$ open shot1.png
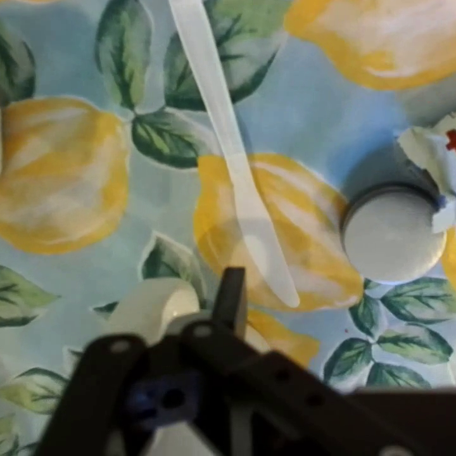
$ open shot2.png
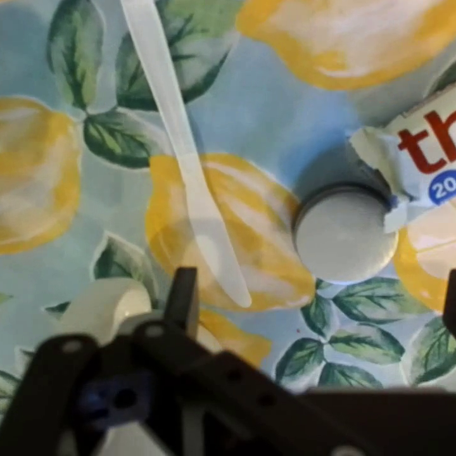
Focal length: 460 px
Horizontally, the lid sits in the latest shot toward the right.
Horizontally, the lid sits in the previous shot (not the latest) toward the right.
